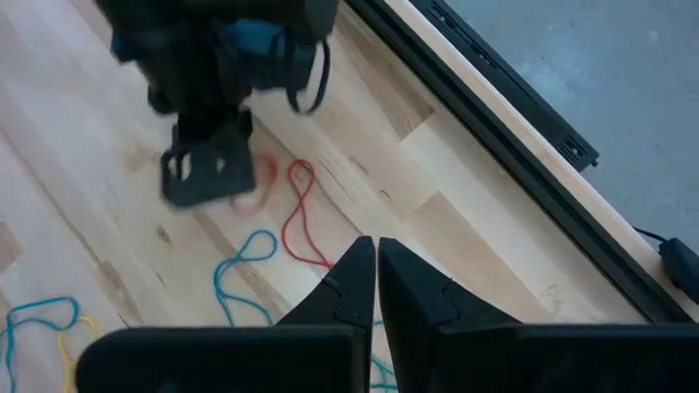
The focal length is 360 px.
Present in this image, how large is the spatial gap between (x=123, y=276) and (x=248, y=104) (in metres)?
0.208

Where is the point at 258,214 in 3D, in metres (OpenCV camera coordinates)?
(-0.083, 0.017, 0.331)

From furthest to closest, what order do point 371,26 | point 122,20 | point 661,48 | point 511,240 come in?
1. point 661,48
2. point 371,26
3. point 511,240
4. point 122,20

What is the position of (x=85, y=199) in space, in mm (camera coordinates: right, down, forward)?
(-265, 3, 356)

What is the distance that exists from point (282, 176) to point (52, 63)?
0.927 ft

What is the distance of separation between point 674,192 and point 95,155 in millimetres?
1390

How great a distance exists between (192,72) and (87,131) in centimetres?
22.6

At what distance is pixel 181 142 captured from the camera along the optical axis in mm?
216

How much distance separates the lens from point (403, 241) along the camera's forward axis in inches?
12.29

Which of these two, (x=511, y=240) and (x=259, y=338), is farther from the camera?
(x=511, y=240)

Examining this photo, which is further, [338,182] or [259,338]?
[338,182]

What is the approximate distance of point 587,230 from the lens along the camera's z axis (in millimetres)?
283

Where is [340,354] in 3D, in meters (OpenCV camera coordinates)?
(-0.001, 0.016, 0.035)

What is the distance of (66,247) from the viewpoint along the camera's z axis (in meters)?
0.355

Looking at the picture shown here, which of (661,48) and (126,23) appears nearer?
(126,23)

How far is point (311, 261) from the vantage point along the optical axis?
0.319 meters

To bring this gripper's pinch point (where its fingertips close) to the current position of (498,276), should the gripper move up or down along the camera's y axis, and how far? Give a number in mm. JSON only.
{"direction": "down", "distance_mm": 50}

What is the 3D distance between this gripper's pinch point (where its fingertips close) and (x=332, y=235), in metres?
0.214

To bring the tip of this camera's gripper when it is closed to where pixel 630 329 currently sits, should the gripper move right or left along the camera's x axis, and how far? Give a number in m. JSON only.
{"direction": "right", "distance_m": 0.018}

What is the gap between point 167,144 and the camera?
34.8cm

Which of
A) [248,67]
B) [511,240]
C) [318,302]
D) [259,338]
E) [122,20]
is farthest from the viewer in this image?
[511,240]

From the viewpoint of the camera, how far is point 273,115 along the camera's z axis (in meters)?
0.336

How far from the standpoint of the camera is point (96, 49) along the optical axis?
367 mm

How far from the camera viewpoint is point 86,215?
1.162 ft

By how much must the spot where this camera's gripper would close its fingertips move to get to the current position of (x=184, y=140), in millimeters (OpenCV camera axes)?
(-111, -53, 109)

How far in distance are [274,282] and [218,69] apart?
0.189 m

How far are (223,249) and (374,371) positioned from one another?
0.575 ft
